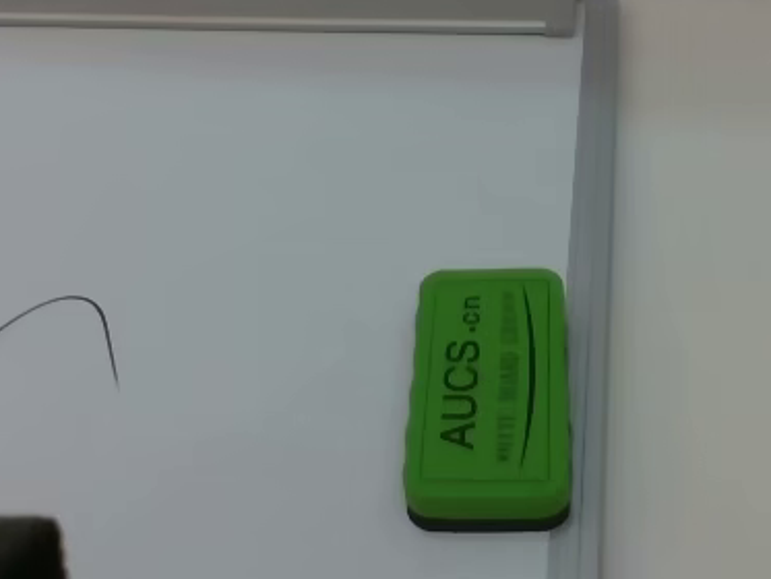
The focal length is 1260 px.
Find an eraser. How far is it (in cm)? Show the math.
Location: (492, 400)
Opposite edges: (410, 400), (569, 400)
Size in the image = 569 - 410 = 159 px
Real size: about 5.9 cm
Depth = focal length * real size / size in the image = 1260 * 5.9 / 159 = 46.8 cm
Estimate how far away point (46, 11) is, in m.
0.68
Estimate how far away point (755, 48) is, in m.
0.64
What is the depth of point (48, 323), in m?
0.53
